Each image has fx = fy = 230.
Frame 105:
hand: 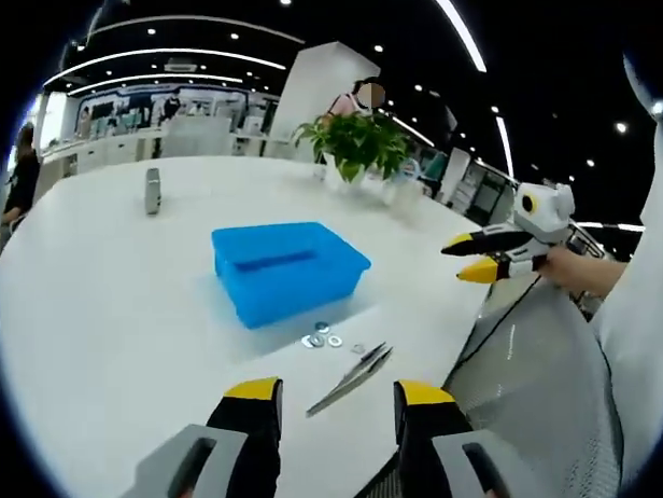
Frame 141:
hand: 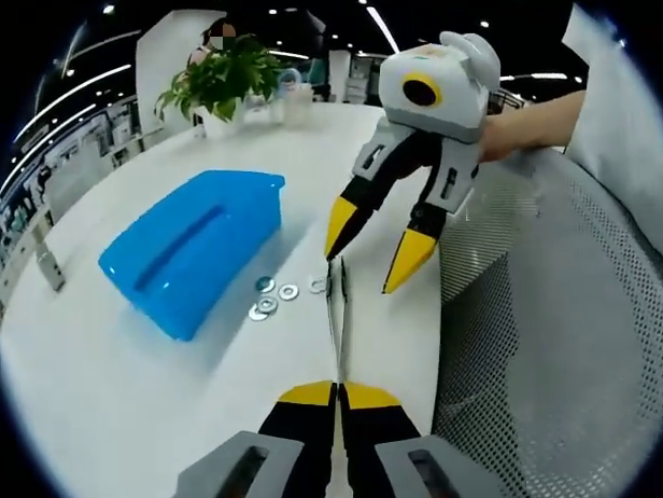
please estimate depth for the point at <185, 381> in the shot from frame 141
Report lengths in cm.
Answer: about 11.2 centimetres
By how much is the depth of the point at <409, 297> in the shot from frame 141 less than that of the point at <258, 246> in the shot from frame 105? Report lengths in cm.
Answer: 12.0 centimetres
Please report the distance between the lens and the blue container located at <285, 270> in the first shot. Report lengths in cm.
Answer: about 30.7 centimetres
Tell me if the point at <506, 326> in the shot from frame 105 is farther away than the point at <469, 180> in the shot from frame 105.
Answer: no
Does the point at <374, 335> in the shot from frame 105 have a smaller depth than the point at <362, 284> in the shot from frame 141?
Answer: no
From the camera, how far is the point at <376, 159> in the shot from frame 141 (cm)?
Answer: about 16.9 centimetres
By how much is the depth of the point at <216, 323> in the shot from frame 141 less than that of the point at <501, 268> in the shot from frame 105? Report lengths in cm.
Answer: 5.7 centimetres
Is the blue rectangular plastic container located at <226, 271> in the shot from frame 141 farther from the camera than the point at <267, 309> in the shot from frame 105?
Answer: no
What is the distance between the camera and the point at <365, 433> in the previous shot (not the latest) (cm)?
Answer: about 13.8 centimetres
